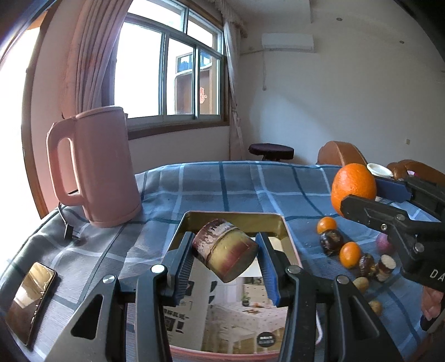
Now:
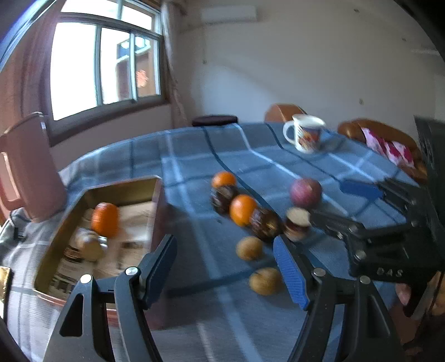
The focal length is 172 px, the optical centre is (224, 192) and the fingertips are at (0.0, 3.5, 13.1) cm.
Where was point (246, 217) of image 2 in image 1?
[355, 261]
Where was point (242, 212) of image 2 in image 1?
[352, 257]
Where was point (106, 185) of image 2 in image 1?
[221, 212]
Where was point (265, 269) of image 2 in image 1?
[373, 301]
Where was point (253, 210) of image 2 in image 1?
[360, 255]
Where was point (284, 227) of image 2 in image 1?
[378, 269]
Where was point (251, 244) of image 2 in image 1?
[363, 282]
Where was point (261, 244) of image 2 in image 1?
[368, 282]
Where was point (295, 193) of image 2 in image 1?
[382, 242]
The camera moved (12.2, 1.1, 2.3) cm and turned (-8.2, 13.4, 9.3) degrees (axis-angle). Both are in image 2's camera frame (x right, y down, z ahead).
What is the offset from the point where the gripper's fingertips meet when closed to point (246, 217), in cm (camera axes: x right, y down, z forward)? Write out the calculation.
Same point in image 1: (355, 261)
Lens distortion: too large to triangulate
Depth by eye ≈ 20.0 cm
Right of the camera = (x - centre x) · depth / focal length = (246 - 224) · 20.0 / 172 = 2.6 cm
Down from the camera = (y - centre y) · depth / focal length = (217 - 192) · 20.0 / 172 = 2.9 cm
From the fingertips = (right, down, depth) - fingertips = (2.6, 2.9, 20.0) - (0.0, 3.5, 13.1) = (2.6, -0.6, 6.9) cm
Between the fingers? no
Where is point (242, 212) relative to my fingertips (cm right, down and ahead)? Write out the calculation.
Same point in image 1: (352, 257)
Lens distortion: too large to triangulate
Depth by eye ≈ 20.2 cm
Right of the camera ≈ 2.2 cm
Down from the camera ≈ 2.5 cm
From the fingertips = (right, down, depth) - fingertips = (2.2, 2.5, 20.2) - (0.0, 3.5, 13.1) = (2.2, -1.0, 7.1) cm
Between the fingers? no
